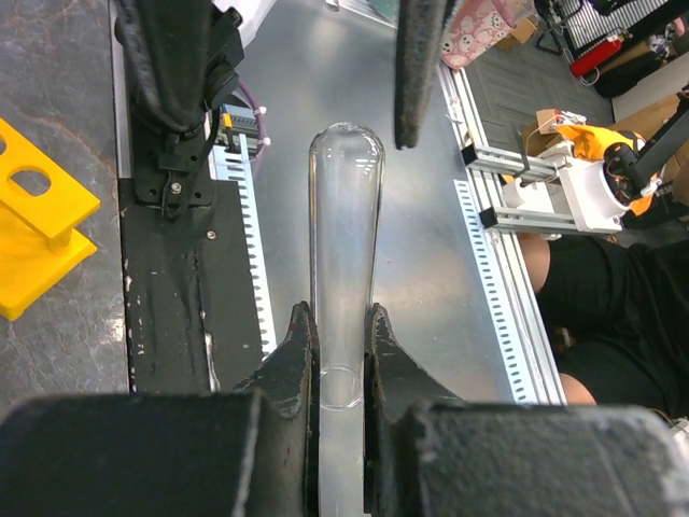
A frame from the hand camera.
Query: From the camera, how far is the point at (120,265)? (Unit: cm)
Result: About 35.6 centimetres.
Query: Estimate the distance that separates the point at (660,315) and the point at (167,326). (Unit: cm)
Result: About 95.9 centimetres.
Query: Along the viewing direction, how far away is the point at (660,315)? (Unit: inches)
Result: Estimated at 34.5 inches.
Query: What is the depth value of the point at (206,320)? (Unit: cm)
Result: Around 37.9 centimetres.
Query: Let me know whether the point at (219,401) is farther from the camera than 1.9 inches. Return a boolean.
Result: false
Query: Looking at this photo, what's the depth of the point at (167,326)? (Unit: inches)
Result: Roughly 14.2 inches.
